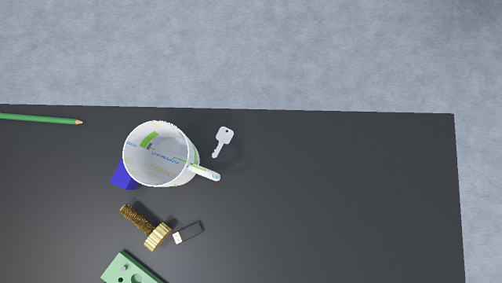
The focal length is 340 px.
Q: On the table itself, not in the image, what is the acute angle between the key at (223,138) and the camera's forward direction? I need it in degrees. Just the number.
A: 26
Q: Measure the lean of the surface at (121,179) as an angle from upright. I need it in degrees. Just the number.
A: 90
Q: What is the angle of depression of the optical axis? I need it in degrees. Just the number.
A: 81
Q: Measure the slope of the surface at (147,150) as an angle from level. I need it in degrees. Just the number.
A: 88
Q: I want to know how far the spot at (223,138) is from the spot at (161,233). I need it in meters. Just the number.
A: 0.156
